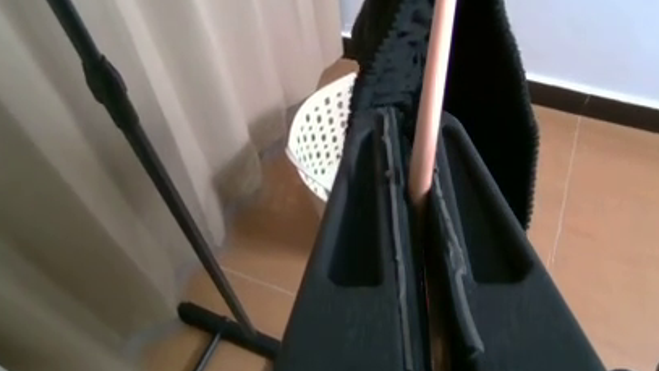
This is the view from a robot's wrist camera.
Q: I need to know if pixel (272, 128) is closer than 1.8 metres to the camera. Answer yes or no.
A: Yes.
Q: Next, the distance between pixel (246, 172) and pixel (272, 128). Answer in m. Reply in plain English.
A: My estimate is 0.14 metres.
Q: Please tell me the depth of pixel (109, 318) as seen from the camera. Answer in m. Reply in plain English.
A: Roughly 1.13 metres from the viewpoint.
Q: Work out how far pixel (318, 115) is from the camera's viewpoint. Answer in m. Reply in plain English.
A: Around 1.24 metres.
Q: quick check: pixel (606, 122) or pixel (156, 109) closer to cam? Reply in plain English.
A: That would be pixel (156, 109).
